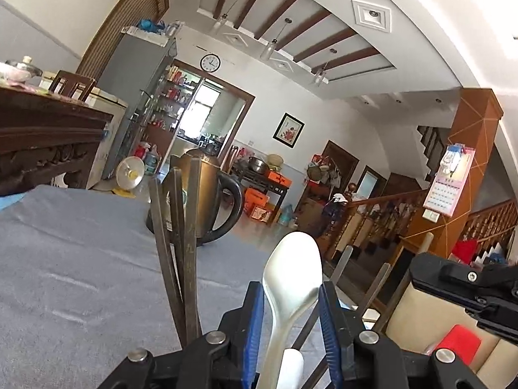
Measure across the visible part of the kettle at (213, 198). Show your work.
True size: about 21.2 cm
Opposite edges: (196, 148), (225, 233)
Apparent size = sqrt((225 - 196)^2 + (233 - 148)^2) = 90 px
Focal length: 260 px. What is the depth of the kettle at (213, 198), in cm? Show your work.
Distance from the camera = focal length * true size / apparent size = 260 * 21.2 / 90 = 61.2 cm
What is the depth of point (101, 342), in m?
0.198
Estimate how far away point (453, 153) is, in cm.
206.0
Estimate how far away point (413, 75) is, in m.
2.522
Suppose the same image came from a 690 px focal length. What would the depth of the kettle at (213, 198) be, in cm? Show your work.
Distance from the camera = focal length * true size / apparent size = 690 * 21.2 / 90 = 162.5 cm
